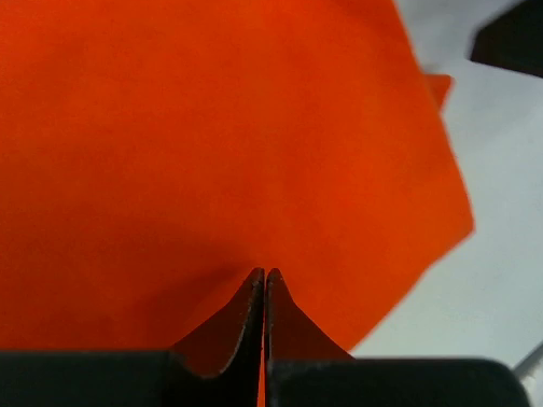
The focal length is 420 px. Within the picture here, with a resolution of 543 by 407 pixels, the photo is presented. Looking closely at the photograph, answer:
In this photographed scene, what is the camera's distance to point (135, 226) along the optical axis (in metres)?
0.148

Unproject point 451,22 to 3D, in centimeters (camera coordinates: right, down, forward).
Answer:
(9.8, -9.9, 23.0)

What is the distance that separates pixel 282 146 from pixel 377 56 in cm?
5.9

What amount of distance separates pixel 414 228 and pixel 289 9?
11.1cm

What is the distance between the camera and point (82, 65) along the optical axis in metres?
0.146

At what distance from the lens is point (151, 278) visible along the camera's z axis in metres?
0.150

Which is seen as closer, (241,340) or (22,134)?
(241,340)

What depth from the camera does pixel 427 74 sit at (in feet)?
0.734

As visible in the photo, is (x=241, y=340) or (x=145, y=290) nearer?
(x=241, y=340)

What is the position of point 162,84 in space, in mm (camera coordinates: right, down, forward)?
(-39, -42, 153)

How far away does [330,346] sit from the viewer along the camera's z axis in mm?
83

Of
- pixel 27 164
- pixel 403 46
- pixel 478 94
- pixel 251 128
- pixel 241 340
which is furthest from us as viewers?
pixel 478 94

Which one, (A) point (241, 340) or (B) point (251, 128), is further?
(B) point (251, 128)

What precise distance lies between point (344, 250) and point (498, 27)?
0.102 metres

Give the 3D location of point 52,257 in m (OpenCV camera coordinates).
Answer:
(-0.072, 0.018, 0.139)

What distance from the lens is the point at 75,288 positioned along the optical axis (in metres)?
0.142

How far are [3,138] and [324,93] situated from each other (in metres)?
0.116

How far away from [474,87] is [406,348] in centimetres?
16.2

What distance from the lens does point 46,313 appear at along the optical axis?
138mm

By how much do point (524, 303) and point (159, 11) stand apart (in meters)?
0.300

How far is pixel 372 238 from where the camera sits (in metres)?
0.183

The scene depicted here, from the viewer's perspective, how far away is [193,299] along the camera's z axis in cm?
15.5

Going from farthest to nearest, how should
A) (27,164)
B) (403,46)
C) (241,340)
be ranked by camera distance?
1. (403,46)
2. (27,164)
3. (241,340)
